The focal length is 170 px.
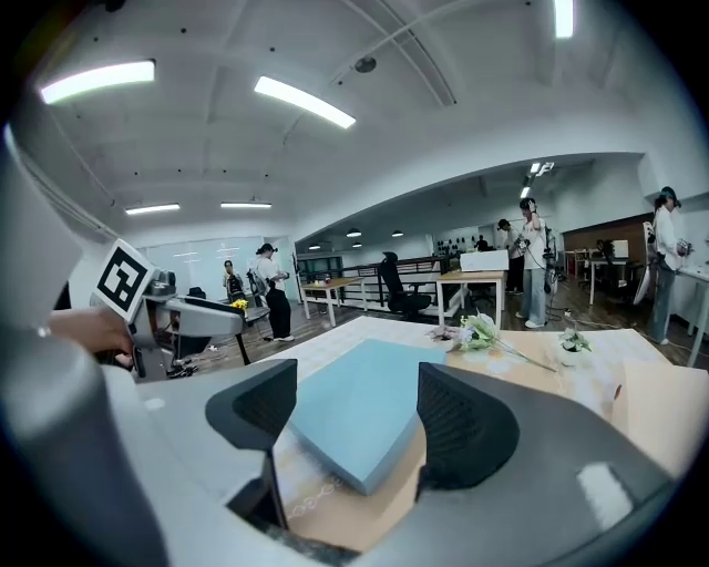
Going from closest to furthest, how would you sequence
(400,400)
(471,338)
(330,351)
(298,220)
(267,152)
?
1. (400,400)
2. (471,338)
3. (330,351)
4. (267,152)
5. (298,220)

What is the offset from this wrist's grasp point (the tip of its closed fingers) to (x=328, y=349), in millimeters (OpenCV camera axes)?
(-102, 202, 483)

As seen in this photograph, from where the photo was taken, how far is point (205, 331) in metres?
0.141

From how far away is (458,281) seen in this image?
175.3 cm

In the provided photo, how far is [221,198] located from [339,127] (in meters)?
3.831

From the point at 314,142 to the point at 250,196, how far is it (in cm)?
270.4

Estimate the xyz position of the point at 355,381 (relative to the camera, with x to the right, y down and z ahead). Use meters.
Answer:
(-0.006, 0.203, 0.307)

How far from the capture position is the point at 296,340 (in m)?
2.464

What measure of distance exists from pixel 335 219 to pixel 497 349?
3.958m

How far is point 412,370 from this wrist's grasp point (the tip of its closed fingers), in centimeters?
27.3

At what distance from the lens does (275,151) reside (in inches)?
109.27

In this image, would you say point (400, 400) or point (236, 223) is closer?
point (400, 400)

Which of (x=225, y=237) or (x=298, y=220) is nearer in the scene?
(x=225, y=237)

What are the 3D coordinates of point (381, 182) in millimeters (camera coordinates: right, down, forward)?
(434, -1800, 2788)

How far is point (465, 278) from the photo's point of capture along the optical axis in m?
1.729

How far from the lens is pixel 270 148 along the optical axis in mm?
2681

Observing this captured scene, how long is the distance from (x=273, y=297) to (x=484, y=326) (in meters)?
2.624

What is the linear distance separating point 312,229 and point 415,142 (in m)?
3.351

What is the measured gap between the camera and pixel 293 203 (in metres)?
5.115

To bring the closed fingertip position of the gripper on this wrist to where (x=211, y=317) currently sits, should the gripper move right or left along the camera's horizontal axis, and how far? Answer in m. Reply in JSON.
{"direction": "left", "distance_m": 0.153}

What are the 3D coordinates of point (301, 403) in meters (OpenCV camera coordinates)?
(-0.100, 0.221, 0.253)

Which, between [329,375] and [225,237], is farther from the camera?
[225,237]

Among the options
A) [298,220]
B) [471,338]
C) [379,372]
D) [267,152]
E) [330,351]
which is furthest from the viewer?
[298,220]

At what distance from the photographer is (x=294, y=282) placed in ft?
17.794

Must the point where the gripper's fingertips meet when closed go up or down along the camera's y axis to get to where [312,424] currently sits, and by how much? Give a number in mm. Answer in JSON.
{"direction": "down", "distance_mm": 167}

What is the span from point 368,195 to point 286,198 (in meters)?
3.448

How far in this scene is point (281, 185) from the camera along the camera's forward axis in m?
4.156
